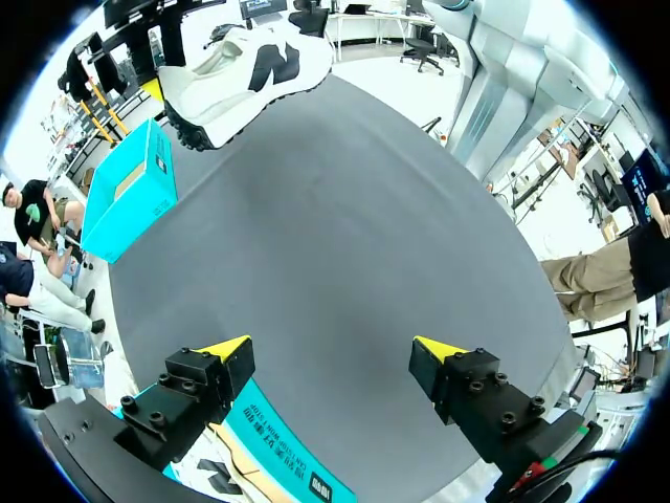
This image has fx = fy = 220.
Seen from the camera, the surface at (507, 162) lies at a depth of 608 mm.
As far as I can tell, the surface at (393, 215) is 416 mm from the camera.
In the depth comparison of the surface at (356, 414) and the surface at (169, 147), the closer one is the surface at (356, 414).
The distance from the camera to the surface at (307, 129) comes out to 509 mm.
